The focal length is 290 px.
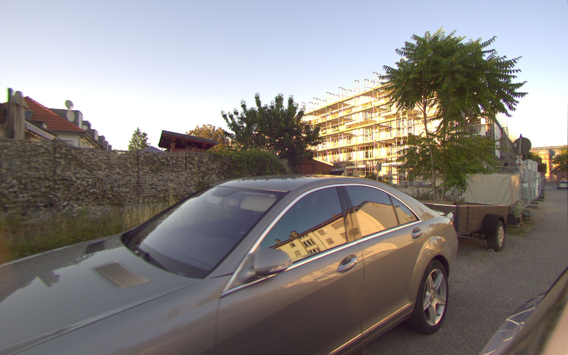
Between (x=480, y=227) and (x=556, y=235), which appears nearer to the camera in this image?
(x=480, y=227)

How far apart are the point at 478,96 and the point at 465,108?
163cm

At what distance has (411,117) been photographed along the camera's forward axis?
30705 millimetres

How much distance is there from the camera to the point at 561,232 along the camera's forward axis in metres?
7.93

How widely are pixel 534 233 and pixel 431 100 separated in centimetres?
483

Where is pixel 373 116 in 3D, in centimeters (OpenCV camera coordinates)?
(1236, -733, 3880)

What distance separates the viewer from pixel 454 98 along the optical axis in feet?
30.3

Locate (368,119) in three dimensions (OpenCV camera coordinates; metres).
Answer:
(11.23, -6.72, 37.55)

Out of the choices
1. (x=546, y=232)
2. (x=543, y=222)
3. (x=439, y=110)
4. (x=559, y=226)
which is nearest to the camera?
(x=546, y=232)

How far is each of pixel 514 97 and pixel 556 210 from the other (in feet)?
23.5

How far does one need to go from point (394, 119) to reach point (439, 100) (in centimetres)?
2458

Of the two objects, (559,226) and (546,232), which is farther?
(559,226)

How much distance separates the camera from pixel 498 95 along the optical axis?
31.0 feet

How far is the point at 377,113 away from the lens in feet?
126

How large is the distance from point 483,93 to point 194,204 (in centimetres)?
1009

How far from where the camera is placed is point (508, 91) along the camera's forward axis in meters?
9.90

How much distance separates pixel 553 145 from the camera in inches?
1824

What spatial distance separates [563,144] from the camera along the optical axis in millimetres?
45464

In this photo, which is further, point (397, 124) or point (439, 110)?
point (397, 124)

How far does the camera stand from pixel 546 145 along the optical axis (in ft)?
154

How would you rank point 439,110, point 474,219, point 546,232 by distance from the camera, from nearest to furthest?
1. point 474,219
2. point 546,232
3. point 439,110

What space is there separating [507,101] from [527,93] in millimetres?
572

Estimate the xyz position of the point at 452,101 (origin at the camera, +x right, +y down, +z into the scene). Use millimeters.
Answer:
(5711, -2321, 9749)
